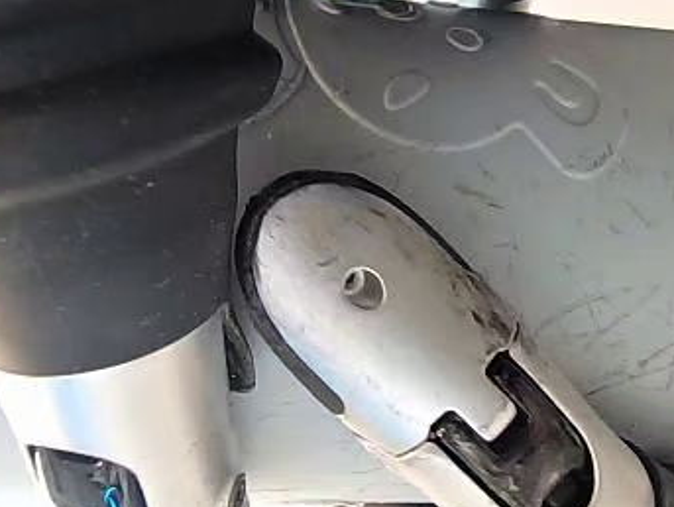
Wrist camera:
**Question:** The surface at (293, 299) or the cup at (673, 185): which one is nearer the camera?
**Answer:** Pretty sure it's the surface at (293, 299).

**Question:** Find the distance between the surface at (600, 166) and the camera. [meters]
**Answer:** Somewhere near 0.095 meters.

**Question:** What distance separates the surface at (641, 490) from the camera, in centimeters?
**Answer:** Around 8.4 centimeters.

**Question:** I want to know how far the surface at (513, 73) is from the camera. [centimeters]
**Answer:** Approximately 9.4 centimeters.

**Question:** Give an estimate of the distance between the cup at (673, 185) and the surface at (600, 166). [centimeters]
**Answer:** The distance is about 1.3 centimeters.

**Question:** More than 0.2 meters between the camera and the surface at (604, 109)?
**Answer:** No

